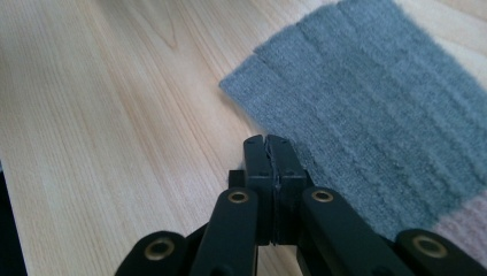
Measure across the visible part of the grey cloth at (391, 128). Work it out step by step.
Actual size ≈ 10.3 cm
Opposite edges: (290, 26), (463, 201)
Apparent size = √((463 - 290)² + (201 - 26)²) = 246 px
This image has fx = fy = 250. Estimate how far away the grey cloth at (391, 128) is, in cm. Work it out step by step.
Depth = focal length · actual size / apparent size = 250 · 10.3 / 246 = 10.5 cm
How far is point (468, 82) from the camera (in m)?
0.102
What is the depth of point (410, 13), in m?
0.122
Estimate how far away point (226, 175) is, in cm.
11.9
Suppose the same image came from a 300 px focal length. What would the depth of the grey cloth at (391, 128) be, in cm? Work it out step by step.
Depth = focal length · actual size / apparent size = 300 · 10.3 / 246 = 12.6 cm
